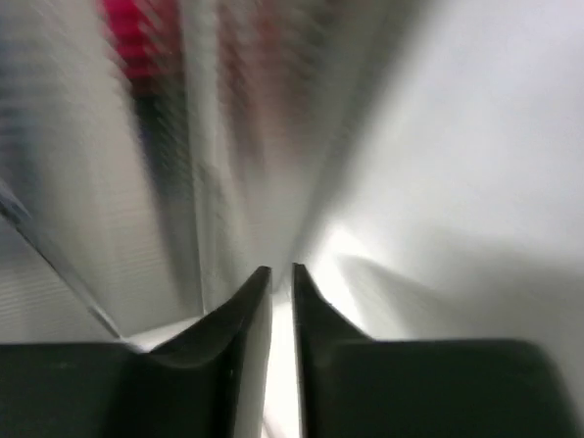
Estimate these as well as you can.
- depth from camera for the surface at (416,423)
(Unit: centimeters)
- 3 cm
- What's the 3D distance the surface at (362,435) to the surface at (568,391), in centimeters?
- 2 cm
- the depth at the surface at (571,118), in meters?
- 0.06 m
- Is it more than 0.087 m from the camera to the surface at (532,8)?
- no
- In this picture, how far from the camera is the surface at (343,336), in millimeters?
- 79 mm
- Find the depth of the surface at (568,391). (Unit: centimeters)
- 3 cm
